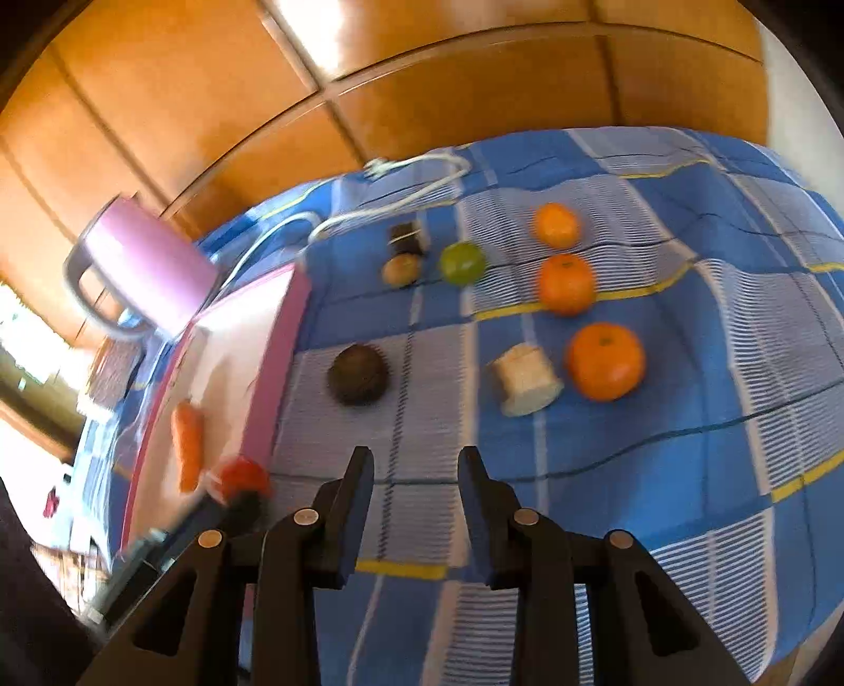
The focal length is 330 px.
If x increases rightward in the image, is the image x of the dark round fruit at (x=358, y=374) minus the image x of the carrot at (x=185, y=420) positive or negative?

positive

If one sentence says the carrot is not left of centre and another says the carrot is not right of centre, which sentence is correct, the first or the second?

the second

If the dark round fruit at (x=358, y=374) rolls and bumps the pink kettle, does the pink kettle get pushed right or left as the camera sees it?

left

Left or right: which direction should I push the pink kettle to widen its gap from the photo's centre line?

left

